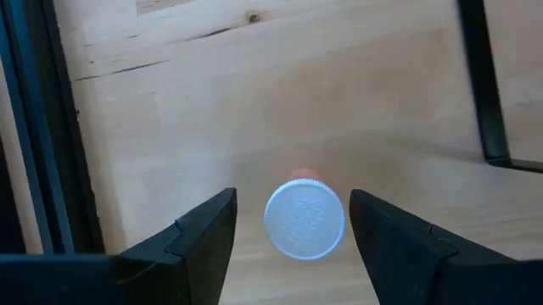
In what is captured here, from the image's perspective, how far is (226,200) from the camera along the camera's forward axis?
9.2cm

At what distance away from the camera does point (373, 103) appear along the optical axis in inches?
5.75

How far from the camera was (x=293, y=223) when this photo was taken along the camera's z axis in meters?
0.091

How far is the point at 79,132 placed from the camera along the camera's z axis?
16.8 cm

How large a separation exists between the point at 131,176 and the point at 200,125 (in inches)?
2.15

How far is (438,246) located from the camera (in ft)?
0.207

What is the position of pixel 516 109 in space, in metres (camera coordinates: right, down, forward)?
(0.122, -0.023, 0.137)

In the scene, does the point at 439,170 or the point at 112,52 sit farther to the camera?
the point at 112,52

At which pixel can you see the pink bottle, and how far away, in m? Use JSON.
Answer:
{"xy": [305, 219], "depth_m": 0.090}

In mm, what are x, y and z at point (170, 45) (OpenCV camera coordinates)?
(-60, -64, 159)

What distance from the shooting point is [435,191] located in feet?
0.474

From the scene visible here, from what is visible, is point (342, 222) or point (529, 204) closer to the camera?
point (342, 222)

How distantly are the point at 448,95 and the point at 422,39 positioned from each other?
0.032 metres

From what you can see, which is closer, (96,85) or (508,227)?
(508,227)

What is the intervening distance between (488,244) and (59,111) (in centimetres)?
25.0

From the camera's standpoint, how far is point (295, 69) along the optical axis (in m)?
0.150

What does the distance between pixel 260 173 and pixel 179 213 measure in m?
0.055

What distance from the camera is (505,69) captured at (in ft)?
0.448
